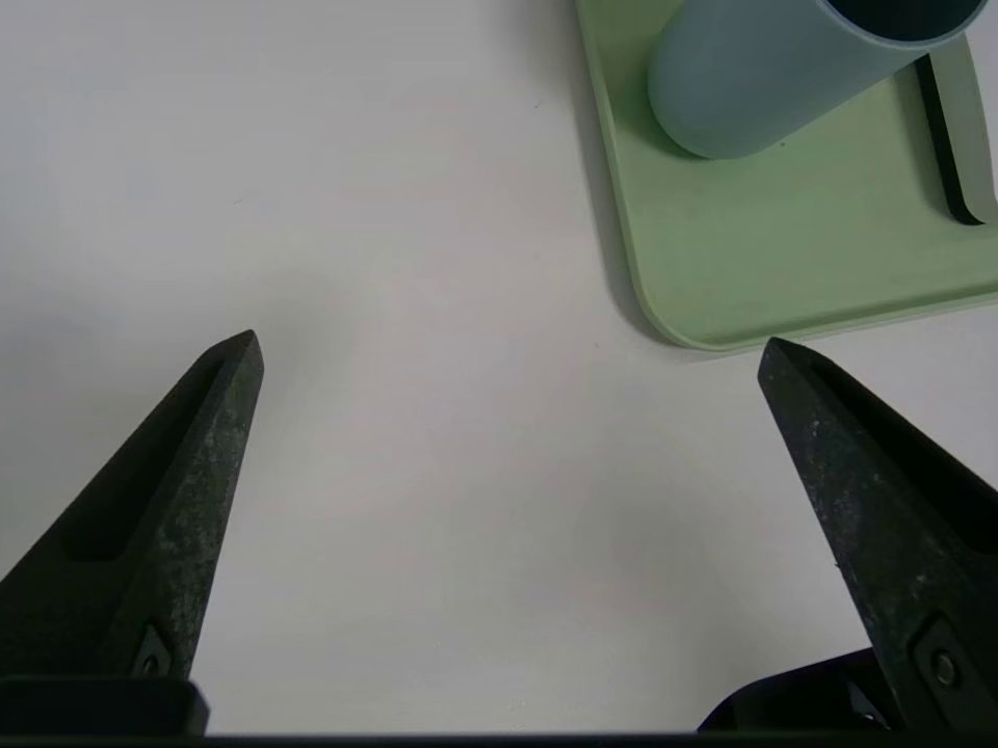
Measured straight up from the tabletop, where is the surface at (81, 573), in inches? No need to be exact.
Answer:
It's 7 inches up.
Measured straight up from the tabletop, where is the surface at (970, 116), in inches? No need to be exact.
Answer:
Its height is 1 inch.
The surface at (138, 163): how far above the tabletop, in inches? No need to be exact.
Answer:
Its height is 0 inches.
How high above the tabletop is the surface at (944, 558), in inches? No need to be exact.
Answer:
Its height is 8 inches.
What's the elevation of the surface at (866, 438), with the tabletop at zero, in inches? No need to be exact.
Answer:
It's 7 inches up.
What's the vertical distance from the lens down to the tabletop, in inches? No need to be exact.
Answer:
The camera is at 11 inches.
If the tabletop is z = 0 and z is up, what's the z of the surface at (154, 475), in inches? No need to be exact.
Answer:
It's 7 inches up.
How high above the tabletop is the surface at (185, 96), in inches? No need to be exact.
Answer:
It's 0 inches up.
